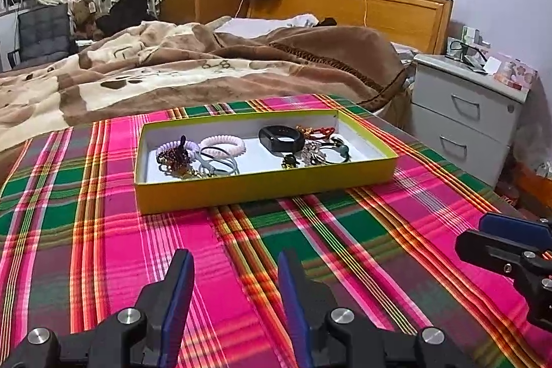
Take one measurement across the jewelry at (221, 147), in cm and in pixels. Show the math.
Real size ≈ 5.8 cm
Edges: (199, 147), (245, 147)
Apparent size = 245 - 199 = 46 px
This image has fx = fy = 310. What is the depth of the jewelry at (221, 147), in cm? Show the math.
Distance from the camera = focal length · real size / apparent size = 310 · 5.8 / 46 = 39.1 cm
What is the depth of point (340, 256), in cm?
23.5
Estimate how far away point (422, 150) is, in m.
0.400
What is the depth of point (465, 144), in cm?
77.8
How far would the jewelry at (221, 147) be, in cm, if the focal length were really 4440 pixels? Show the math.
Distance from the camera = focal length · real size / apparent size = 4440 · 5.8 / 46 = 559.8 cm
